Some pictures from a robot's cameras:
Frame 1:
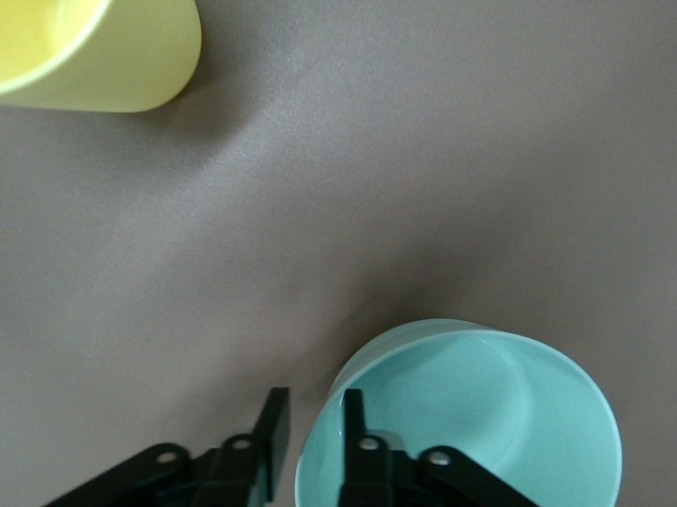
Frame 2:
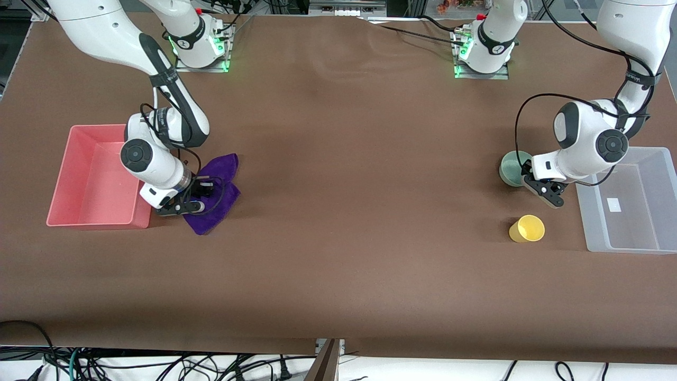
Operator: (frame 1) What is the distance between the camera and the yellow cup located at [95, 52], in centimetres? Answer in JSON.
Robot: {"result_cm": 8.1}
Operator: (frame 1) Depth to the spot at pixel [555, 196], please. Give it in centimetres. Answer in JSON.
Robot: {"result_cm": 17.4}
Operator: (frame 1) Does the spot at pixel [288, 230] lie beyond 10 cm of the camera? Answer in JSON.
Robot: {"result": true}
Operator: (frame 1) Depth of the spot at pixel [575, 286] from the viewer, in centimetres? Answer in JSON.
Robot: {"result_cm": 18.3}
